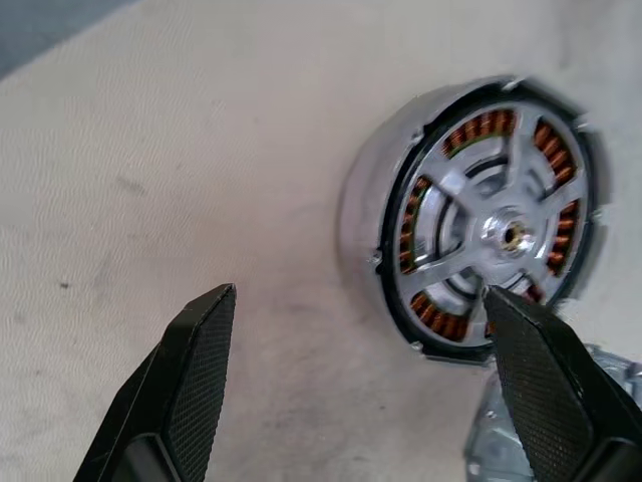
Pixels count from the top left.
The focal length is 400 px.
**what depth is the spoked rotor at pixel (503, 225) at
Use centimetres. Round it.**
around 12 cm

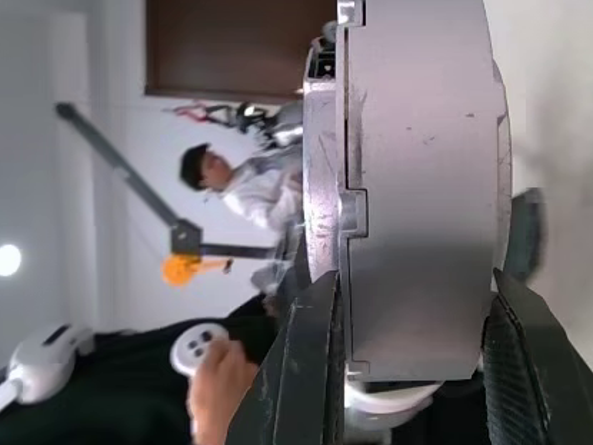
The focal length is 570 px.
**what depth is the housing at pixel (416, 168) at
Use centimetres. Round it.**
around 8 cm

